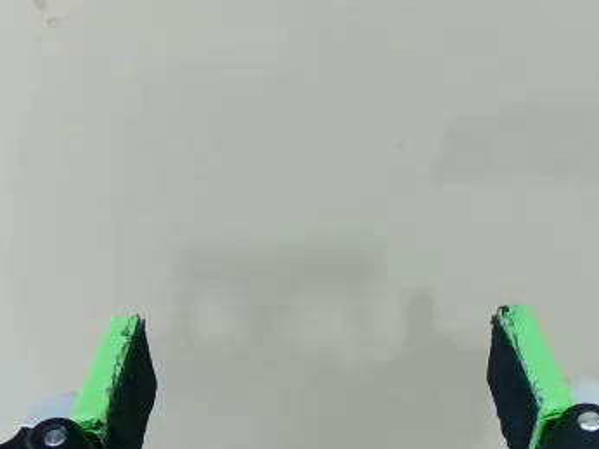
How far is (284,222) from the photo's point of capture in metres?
0.258

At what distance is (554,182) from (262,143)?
12.5 centimetres

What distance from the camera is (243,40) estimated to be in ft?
0.878

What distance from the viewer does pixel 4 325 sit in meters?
0.267

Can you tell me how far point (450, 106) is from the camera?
25.5 centimetres

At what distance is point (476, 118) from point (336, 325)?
104 millimetres

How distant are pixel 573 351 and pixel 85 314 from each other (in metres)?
0.209

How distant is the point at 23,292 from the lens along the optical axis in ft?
0.878

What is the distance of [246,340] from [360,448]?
65 millimetres

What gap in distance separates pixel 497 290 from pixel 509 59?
0.324 feet

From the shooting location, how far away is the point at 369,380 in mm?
250

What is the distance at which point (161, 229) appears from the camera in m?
0.263

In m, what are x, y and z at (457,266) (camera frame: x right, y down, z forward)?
(0.064, 0.017, 0.250)

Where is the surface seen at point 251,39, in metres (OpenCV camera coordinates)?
(-0.021, -0.081, 0.267)

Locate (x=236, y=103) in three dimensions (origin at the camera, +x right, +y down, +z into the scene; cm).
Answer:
(-2.7, -5.2, 26.5)

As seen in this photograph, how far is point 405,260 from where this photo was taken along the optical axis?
0.828 ft

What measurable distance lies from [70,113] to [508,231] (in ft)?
0.657

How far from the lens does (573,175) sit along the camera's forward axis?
0.812 feet
